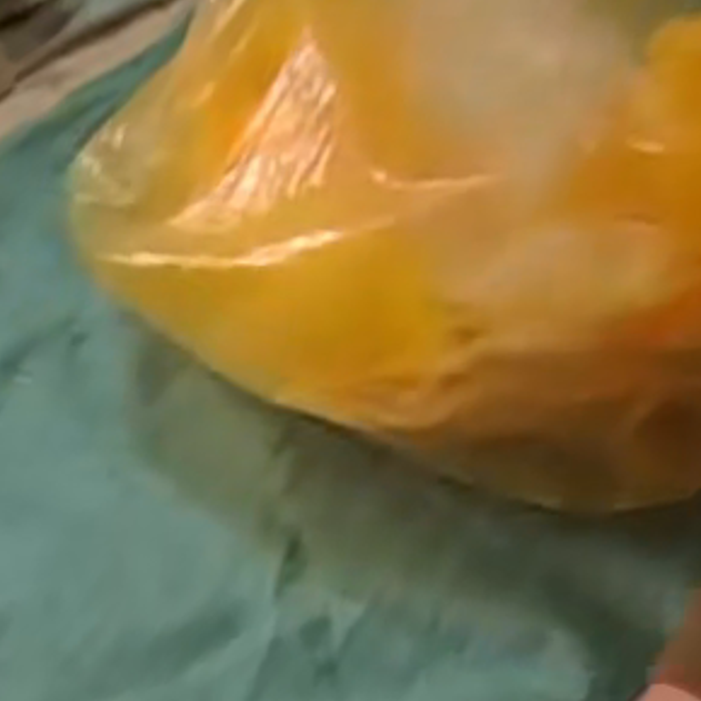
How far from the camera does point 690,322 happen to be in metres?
0.549

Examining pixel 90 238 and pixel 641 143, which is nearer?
pixel 641 143

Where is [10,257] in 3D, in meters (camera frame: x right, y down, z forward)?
(-0.177, -0.049, 0.717)

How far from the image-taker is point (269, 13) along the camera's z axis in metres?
0.552

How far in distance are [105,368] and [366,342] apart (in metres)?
0.162

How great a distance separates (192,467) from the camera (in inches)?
24.31

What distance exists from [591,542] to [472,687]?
80 mm

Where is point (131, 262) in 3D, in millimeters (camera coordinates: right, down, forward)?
(-93, -38, 584)

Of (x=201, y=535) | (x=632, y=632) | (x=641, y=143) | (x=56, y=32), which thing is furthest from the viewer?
(x=56, y=32)

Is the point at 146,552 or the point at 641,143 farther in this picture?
the point at 146,552

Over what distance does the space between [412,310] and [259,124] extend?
10.0 cm

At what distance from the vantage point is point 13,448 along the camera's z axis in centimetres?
62.9

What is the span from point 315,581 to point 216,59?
21.9 cm

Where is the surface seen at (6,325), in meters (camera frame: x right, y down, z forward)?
(-0.171, -0.013, 0.686)

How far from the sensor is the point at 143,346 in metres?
0.660

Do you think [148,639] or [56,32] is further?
[56,32]

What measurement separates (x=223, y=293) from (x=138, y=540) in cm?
11.3

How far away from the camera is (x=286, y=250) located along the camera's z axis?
531 millimetres

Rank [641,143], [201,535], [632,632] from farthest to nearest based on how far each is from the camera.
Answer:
[201,535] → [632,632] → [641,143]

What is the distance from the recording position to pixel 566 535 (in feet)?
1.869

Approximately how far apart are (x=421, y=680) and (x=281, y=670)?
5.6cm

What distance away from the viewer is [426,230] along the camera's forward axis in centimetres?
51.1

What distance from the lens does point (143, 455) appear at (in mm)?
623
